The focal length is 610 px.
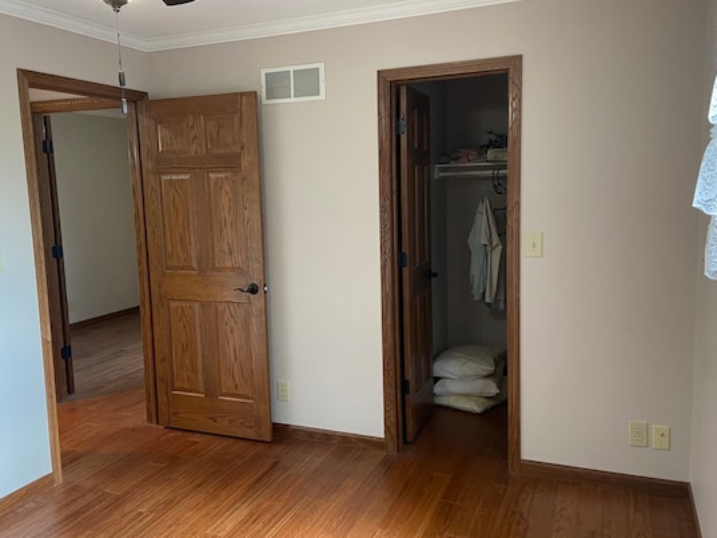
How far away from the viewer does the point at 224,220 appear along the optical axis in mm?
3532

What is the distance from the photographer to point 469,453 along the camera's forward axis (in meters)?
3.47

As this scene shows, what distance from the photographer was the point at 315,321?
355 centimetres

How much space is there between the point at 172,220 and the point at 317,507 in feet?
6.06

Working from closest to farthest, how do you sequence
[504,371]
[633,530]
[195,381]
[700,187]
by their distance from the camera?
[700,187], [633,530], [195,381], [504,371]

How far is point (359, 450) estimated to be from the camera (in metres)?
3.53

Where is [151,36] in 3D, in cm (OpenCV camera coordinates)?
(-122, -136, 356)

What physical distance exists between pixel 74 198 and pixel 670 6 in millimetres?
5925

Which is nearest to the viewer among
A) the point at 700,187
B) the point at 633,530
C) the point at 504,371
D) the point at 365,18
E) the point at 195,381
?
the point at 700,187

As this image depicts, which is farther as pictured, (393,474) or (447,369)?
(447,369)

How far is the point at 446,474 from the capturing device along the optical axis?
3226 millimetres

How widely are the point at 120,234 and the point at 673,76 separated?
6.17 meters

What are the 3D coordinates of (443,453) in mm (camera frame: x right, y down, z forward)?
(479, 1036, 3482)

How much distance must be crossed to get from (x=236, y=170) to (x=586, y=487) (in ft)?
8.05

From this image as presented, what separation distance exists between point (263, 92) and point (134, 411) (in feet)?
7.72

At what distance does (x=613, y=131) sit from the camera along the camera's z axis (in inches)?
111

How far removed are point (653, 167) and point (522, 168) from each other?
562 millimetres

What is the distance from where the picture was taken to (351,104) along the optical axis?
3.28m

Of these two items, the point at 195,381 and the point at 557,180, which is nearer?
the point at 557,180

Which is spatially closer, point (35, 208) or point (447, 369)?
point (35, 208)

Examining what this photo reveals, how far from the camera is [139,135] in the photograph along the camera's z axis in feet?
12.0

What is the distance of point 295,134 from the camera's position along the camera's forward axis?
3434 millimetres

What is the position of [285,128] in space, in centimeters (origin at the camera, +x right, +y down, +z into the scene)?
(-42, -79, 346)
